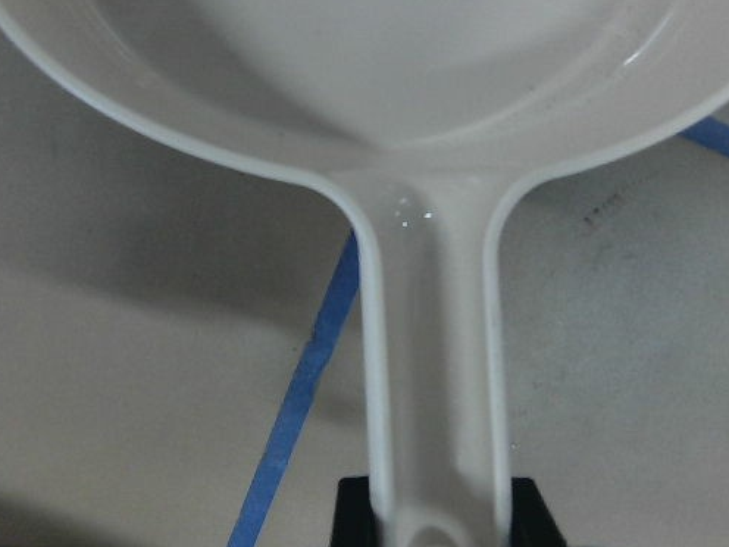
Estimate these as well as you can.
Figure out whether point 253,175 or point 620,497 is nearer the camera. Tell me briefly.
In the depth comparison of point 620,497 and point 253,175, the closer one is point 253,175.

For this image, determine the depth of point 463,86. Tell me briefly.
In this image, the depth of point 463,86 is roughly 21.1 cm.

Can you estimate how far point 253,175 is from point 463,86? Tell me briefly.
The vector from point 463,86 to point 253,175 has a length of 7.4 cm.

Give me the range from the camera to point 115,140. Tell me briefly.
The depth of point 115,140 is 22.2 cm.

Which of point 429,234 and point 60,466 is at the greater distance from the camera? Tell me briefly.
Of point 429,234 and point 60,466, the more remote from the camera is point 60,466.

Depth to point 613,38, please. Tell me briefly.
Point 613,38 lies at roughly 20.3 cm from the camera.

